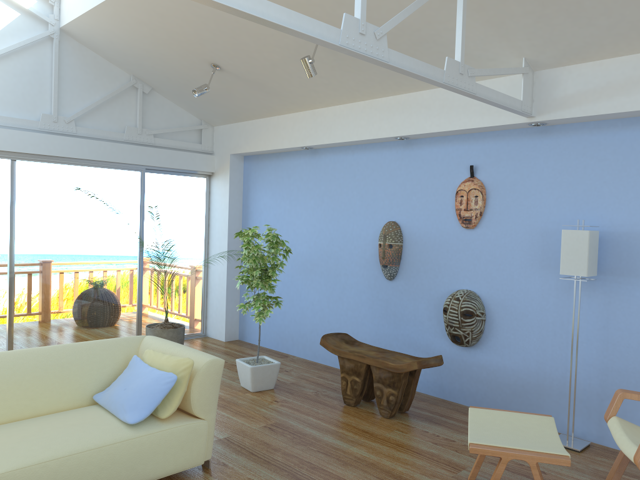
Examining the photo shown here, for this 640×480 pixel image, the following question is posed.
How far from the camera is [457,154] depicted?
455cm

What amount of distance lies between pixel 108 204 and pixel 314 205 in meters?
2.17

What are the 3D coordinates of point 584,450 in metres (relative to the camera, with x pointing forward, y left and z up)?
(3.66, -1.74, -1.39)

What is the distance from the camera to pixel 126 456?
275 centimetres

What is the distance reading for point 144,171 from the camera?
609 centimetres

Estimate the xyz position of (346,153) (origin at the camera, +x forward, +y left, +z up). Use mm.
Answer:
(5420, -260, 847)

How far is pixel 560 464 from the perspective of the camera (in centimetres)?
249

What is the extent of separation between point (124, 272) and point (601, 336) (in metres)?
4.62

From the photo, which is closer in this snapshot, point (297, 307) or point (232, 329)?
point (297, 307)

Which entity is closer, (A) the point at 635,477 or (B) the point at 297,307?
(A) the point at 635,477

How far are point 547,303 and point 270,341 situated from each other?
3.20m

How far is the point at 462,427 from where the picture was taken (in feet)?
13.1

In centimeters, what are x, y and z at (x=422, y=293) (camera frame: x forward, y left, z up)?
(479, -89, -46)

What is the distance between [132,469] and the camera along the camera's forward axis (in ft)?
9.09

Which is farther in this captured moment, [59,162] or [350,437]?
[59,162]

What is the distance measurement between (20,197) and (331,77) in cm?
313

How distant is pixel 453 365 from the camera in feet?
15.0

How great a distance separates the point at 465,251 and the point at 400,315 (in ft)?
2.88

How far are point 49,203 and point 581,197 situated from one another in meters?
4.74

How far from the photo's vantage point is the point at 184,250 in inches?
259

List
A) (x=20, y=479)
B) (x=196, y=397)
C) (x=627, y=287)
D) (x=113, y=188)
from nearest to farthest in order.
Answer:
(x=20, y=479), (x=196, y=397), (x=627, y=287), (x=113, y=188)

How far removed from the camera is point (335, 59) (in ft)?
14.7

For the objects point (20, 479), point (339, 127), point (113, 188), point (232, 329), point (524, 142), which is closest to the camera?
point (20, 479)
